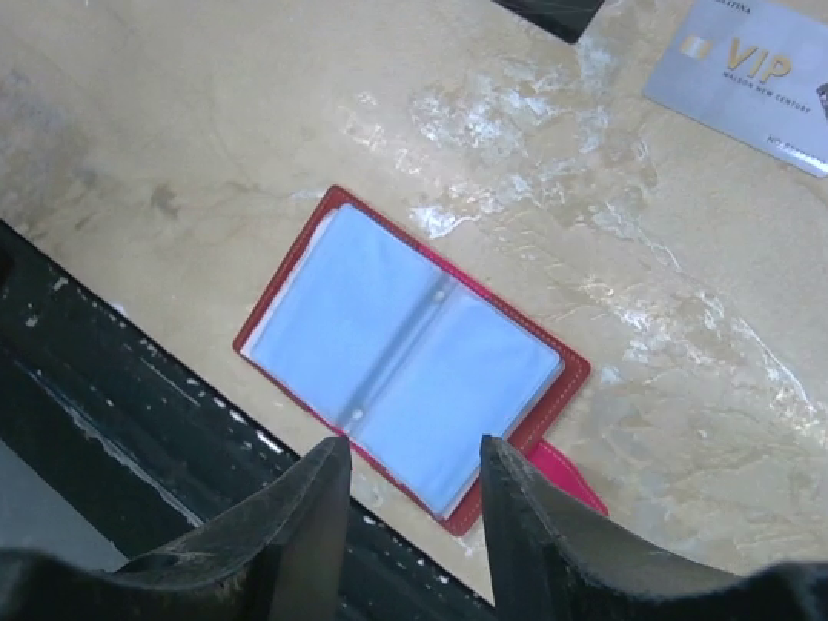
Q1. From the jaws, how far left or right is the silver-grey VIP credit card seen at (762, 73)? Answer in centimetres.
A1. Roughly 14.7 cm to the right.

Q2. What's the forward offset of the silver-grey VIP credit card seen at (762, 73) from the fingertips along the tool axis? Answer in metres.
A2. Approx. 0.179 m.

